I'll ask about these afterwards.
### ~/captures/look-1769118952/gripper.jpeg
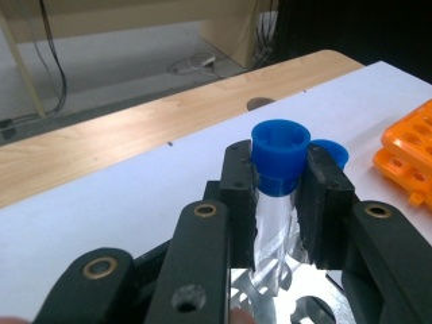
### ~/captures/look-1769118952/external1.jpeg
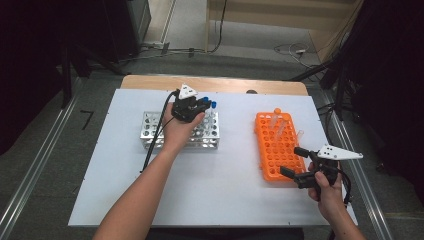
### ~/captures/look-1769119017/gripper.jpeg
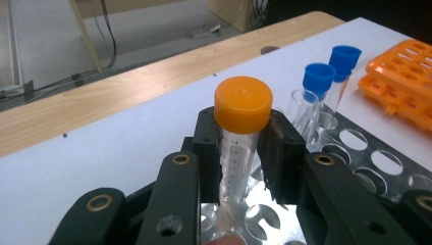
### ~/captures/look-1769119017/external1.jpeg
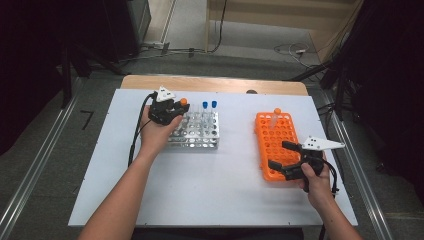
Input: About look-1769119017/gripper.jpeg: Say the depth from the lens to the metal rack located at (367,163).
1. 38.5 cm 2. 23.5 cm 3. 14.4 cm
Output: 3
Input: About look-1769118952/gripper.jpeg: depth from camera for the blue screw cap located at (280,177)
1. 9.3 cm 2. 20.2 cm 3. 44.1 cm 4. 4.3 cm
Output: 1
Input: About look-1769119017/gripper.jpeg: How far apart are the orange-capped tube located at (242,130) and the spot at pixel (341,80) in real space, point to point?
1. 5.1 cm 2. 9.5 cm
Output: 2
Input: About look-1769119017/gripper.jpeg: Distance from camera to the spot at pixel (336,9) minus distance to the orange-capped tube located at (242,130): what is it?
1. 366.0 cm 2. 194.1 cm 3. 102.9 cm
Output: 3
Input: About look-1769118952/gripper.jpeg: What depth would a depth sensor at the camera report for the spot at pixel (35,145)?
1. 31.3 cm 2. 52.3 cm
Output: 1
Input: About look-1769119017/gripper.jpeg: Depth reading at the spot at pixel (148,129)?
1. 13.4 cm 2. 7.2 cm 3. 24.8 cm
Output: 3
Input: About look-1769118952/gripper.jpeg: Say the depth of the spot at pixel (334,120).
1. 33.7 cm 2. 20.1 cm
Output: 1
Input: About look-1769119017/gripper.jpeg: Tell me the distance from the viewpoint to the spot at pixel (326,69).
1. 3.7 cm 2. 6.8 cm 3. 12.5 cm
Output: 3
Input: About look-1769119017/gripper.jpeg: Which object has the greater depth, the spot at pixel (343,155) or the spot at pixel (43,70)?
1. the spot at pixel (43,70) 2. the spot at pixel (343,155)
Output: 1
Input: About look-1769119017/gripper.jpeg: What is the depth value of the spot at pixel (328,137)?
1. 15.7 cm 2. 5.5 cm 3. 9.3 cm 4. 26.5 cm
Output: 1
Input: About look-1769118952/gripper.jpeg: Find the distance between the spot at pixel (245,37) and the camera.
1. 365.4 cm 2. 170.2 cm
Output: 2
